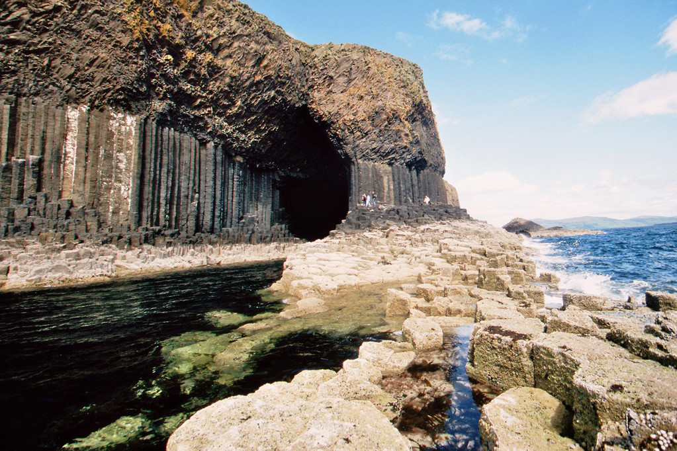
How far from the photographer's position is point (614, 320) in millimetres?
4262

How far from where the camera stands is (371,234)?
21344mm

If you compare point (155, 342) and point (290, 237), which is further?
point (290, 237)

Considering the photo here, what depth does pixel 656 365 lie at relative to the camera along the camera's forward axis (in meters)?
2.81

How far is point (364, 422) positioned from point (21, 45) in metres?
23.9

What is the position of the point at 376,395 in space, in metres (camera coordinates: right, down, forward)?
(0.41, 1.83, 3.54)

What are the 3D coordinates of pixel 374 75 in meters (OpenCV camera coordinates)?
(3.25, -13.62, 29.92)

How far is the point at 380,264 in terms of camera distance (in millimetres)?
12906

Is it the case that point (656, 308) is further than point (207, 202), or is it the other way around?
point (207, 202)

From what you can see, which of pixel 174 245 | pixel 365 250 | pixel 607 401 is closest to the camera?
pixel 607 401

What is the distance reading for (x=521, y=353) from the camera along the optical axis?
3504 millimetres

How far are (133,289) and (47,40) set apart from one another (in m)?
14.9

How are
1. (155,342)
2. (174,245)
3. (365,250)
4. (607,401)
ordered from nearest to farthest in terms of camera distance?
1. (607,401)
2. (155,342)
3. (365,250)
4. (174,245)

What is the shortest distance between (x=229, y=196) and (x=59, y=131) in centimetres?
1077

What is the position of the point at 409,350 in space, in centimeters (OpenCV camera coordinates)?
(104, 184, 482)

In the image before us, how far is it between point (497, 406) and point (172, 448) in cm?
274

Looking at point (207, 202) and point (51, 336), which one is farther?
point (207, 202)

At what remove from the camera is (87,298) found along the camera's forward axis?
1064cm

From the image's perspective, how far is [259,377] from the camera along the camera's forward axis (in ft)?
15.2

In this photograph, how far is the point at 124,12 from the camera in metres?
18.2

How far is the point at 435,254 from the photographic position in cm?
1430

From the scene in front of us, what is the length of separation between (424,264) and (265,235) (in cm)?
1806

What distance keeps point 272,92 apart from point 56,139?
1407 centimetres
